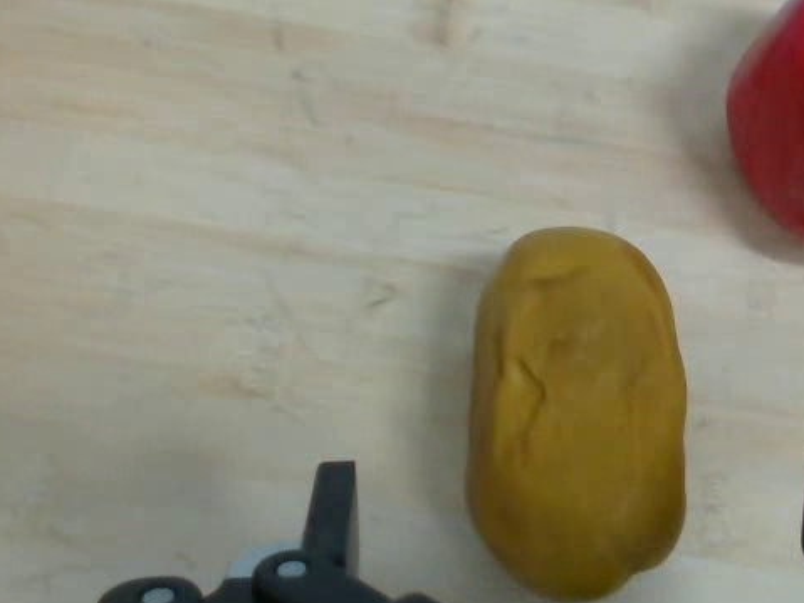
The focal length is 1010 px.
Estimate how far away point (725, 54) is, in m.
0.32
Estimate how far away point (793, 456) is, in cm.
28.8
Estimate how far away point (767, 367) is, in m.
0.29
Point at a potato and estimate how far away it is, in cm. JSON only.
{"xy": [576, 407], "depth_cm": 24.0}
